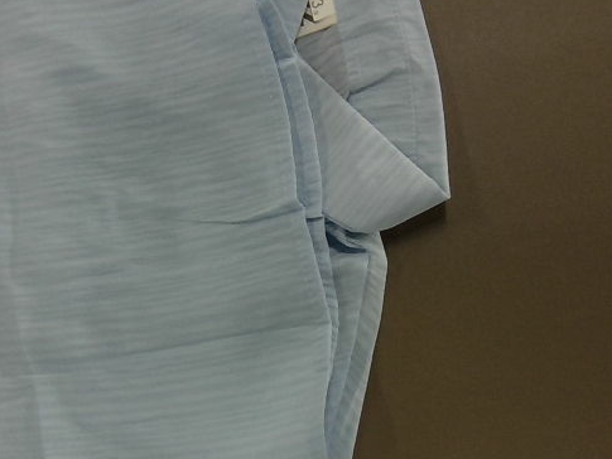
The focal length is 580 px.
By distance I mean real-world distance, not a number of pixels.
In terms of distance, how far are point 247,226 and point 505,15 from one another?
0.160 meters

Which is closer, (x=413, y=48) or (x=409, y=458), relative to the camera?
(x=409, y=458)

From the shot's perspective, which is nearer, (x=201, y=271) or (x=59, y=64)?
(x=201, y=271)

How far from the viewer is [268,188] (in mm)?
287

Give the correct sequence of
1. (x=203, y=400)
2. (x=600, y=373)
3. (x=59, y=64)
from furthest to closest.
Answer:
1. (x=59, y=64)
2. (x=203, y=400)
3. (x=600, y=373)

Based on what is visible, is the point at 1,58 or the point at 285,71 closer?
the point at 285,71

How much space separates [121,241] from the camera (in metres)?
0.300

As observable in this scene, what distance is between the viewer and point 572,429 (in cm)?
25.2

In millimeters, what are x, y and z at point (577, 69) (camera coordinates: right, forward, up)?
(126, 270, 74)

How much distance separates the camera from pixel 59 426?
0.969ft

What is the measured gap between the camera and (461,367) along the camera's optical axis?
264 millimetres

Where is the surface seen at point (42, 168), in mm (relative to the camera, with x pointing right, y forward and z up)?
(-139, 313, 32)

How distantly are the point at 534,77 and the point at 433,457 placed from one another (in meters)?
0.182

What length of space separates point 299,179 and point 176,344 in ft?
0.335

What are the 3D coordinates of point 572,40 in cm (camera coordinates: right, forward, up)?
(12.5, 27.2, 8.8)

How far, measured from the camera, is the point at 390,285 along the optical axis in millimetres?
275

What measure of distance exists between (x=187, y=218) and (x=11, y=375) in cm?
12.2

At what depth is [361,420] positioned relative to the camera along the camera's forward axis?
0.882 feet

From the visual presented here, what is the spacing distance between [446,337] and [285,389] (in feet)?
0.261

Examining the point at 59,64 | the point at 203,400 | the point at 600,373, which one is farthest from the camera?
the point at 59,64

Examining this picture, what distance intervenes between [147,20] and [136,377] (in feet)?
0.603

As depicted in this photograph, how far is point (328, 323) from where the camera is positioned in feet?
0.904

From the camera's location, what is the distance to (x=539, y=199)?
0.267 metres
